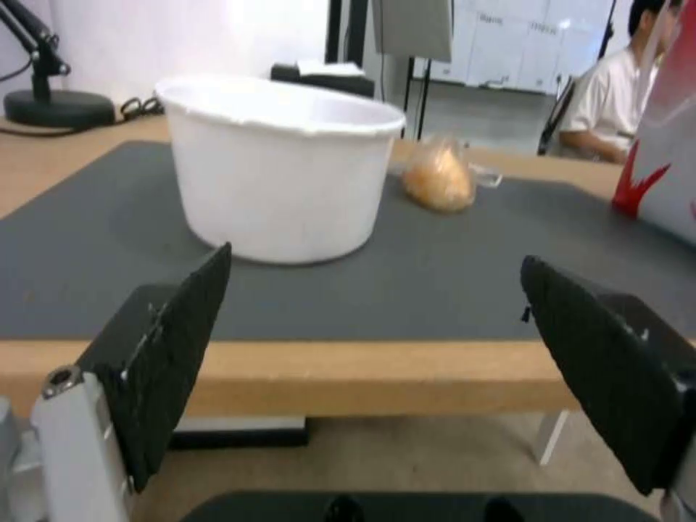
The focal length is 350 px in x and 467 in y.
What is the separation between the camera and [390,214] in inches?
17.37

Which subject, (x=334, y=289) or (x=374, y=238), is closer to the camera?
(x=334, y=289)

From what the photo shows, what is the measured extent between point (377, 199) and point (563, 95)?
218.0 centimetres

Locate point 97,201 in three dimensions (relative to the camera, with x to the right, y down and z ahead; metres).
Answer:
(-0.262, -0.047, 0.357)

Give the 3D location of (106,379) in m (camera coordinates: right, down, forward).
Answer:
(-0.049, 0.018, 0.070)

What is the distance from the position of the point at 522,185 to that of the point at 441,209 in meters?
0.260

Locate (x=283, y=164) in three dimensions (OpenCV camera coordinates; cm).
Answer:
(-5.0, -5.5, 26.1)

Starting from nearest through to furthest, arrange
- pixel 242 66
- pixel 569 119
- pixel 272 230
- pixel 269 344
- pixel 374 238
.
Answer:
pixel 269 344, pixel 272 230, pixel 374 238, pixel 242 66, pixel 569 119

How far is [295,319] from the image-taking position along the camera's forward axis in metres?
0.263

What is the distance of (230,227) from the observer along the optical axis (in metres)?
0.288

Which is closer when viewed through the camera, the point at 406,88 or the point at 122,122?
the point at 122,122

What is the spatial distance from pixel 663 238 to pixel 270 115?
1.878 ft

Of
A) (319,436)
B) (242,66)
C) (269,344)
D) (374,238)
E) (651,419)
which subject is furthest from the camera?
(319,436)

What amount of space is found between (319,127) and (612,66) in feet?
7.142

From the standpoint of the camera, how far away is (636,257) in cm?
43.9

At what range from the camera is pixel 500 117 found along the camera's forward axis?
3022 mm

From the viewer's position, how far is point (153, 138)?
567 mm

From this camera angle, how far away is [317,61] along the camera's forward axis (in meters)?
0.781

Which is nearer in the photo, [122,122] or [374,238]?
[374,238]

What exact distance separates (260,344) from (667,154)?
1.903ft

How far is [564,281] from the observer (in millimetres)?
99

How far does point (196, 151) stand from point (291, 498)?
0.258 m

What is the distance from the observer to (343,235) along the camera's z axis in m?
0.321
